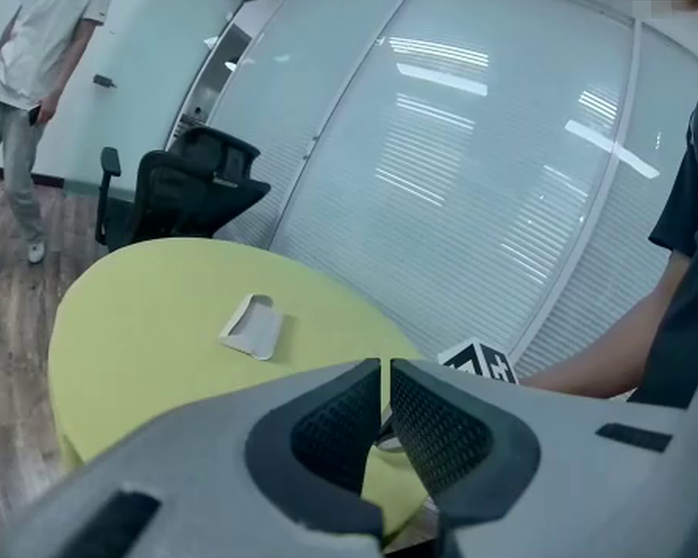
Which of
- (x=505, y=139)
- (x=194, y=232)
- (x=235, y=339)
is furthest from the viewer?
(x=194, y=232)

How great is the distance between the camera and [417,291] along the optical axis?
0.804 m

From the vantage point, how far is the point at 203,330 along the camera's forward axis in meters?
0.396

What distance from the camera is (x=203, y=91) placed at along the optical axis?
1866mm

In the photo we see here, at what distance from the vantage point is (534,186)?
57.6 centimetres

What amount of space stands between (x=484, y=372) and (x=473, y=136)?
78.8 cm

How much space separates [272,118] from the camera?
1.082 meters

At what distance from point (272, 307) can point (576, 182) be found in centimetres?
96.5

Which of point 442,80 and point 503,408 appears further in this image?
point 442,80

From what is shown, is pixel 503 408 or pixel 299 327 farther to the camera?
pixel 299 327

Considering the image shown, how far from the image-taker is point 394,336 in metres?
0.694

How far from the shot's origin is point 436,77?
0.672 metres

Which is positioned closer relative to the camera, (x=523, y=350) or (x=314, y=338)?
(x=314, y=338)

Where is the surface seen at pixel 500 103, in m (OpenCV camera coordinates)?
(0.523, -0.609, 0.581)

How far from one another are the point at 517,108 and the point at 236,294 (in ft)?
3.410

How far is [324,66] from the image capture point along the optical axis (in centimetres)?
90.6

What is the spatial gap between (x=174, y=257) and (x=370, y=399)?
0.611 meters

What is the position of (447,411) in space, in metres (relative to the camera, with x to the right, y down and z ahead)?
(0.032, 0.047, 0.073)

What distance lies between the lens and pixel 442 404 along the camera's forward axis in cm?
7.5

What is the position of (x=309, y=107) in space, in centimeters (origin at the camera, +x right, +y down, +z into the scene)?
(-21.3, -81.8, 95.8)

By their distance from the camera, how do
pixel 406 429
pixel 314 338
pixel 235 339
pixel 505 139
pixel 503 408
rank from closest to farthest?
pixel 503 408, pixel 406 429, pixel 235 339, pixel 314 338, pixel 505 139

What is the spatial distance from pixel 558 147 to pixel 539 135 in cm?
7.7

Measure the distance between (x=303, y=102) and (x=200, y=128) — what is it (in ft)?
1.945
